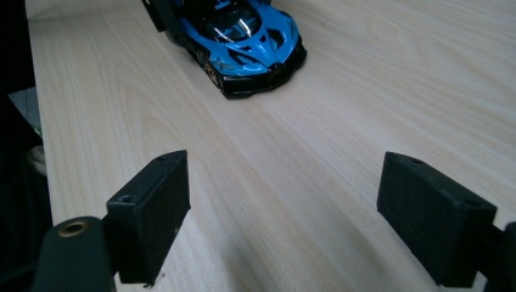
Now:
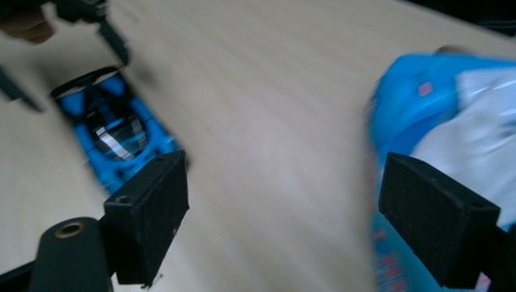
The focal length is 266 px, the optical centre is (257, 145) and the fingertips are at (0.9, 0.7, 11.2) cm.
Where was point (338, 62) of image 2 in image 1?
out of view
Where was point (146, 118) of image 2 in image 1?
[257, 5]
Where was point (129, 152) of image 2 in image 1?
[240, 35]
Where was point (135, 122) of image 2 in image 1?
[243, 8]
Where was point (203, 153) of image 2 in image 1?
[318, 49]
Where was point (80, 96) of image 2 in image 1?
out of view
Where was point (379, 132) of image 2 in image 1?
out of view
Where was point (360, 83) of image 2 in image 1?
out of view
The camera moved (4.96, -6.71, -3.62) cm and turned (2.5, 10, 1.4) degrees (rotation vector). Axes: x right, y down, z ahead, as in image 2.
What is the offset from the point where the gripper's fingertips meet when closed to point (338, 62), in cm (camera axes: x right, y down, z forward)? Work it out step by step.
Match in image 1: out of view, so can't triangulate
Depth: about 30.3 cm
Right of the camera: about 9.3 cm
Down from the camera: about -9.6 cm
Offset = (right, down, depth) - fingertips = (9.3, -9.6, 30.3) - (0.9, 0.7, 11.2) = (8.4, -10.3, 19.1) cm
Would closing now pinch that exact spot? no
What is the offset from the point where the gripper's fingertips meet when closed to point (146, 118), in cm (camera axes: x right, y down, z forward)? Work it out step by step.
Match in image 1: (257, 5)
Lens distortion: small
With the camera's turn undone = (257, 5) rotated by (-2.5, -10, -1.4) degrees = (207, 18)
Parallax in y = 18 - 118 = -100 px
Pixels from centre = 18 - 145 = -127 px
Depth = (focal length * move down - pixels from centre * move ahead) / parallax = (266 * (-6.71) - (-127) * (-3.62)) / (-100) = (-1784.86 - 459.74) / (-100) = -2244.6 / (-100) = 22.4 cm
Right of the camera = (x - centre x) * depth / focal length = (146 - 257) * 22.4 / 266 = -9.3 cm
Down from the camera = (y - centre y) * depth / focal length = (118 - 145) * 22.4 / 266 = -2.3 cm
Offset = (right, down, depth) - fingertips = (-9.3, -2.3, 22.4) - (0.9, 0.7, 11.2) = (-10.2, -3.0, 11.2) cm
Would closing now pinch that exact spot? no
